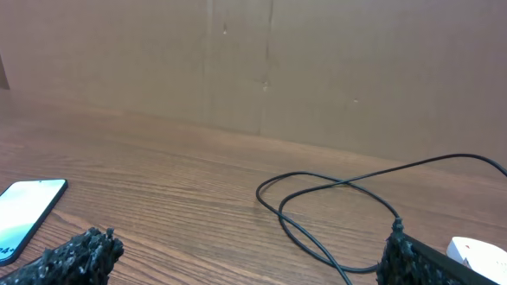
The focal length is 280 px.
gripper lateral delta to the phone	left: 30.0 cm
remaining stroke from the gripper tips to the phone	19.8 cm
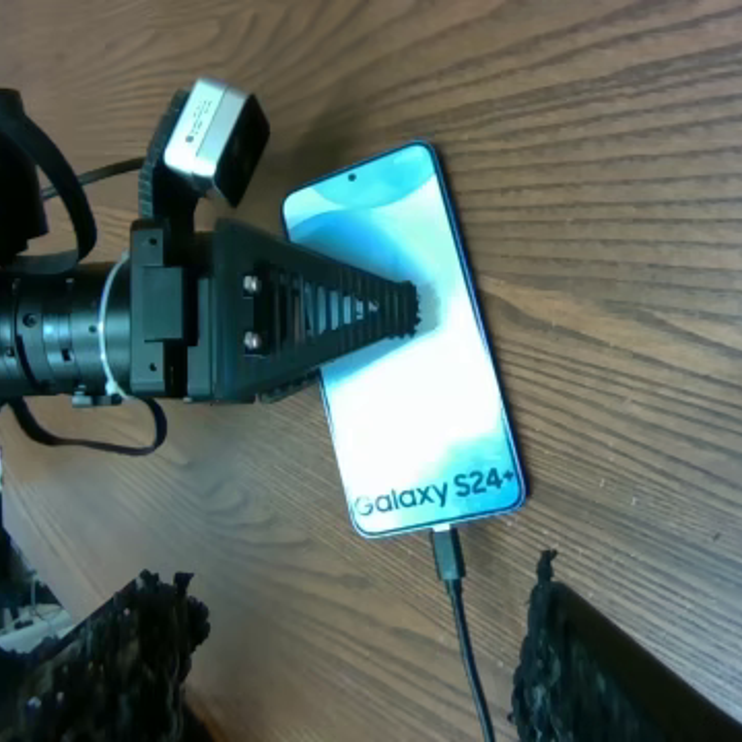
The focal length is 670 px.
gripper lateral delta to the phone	right: 2.0 cm
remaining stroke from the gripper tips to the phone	18.8 cm
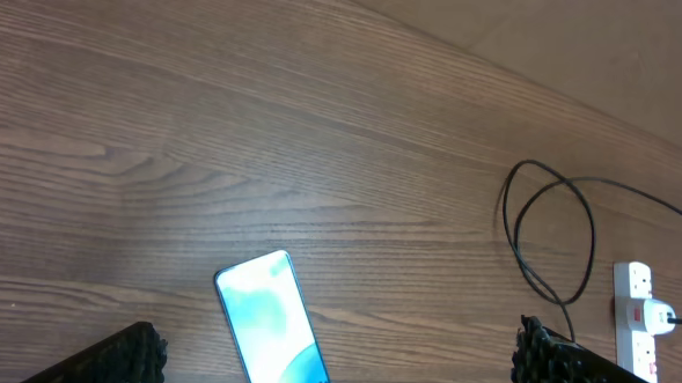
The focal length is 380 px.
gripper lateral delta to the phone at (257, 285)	left: 8.4 cm
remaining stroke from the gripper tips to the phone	22.9 cm
